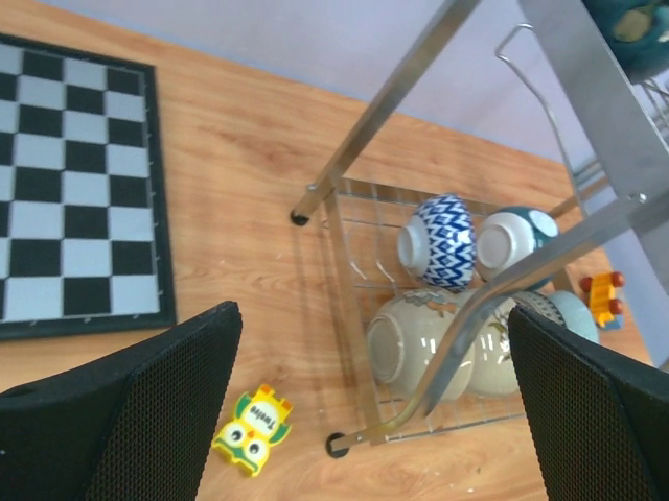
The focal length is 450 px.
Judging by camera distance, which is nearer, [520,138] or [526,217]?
[526,217]

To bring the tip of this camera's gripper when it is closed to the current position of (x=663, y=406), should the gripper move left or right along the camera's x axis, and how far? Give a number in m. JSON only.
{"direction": "right", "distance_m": 0.038}

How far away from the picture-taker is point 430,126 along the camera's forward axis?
76.9 centimetres

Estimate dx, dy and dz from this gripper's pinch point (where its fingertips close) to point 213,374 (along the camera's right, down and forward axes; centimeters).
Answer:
(-4.6, 1.4, -2.0)

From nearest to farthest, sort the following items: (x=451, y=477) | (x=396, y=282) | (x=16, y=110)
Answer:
(x=16, y=110) → (x=451, y=477) → (x=396, y=282)

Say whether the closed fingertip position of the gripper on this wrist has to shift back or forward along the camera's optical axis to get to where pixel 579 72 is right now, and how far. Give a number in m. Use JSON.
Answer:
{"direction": "forward", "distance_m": 0.080}

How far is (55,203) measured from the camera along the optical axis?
41.5cm

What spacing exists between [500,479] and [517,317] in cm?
46.0

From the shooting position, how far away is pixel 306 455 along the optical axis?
0.42 metres

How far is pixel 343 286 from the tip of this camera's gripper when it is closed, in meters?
0.32

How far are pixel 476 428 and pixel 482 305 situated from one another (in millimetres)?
317

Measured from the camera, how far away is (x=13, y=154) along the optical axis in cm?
41.9

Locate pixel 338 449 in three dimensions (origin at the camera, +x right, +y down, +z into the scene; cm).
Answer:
(0.4, 18.7, 42.1)

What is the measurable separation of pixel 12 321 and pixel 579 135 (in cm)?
92.2

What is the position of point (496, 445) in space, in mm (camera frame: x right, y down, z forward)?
(194, 234, 520)

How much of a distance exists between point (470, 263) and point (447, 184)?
285mm

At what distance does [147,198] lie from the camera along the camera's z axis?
455 millimetres

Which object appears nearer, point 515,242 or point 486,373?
point 486,373

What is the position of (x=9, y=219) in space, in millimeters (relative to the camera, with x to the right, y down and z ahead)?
(-266, -25, 393)

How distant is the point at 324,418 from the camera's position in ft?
1.47

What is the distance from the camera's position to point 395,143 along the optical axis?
706 millimetres

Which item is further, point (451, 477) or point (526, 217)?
point (526, 217)

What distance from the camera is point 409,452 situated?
47.0 cm

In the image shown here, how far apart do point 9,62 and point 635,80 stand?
1.795 ft

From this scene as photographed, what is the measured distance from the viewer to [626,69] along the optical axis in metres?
0.28

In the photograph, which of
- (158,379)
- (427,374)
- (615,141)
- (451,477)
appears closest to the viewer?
(158,379)

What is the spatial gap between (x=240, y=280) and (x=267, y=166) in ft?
0.53
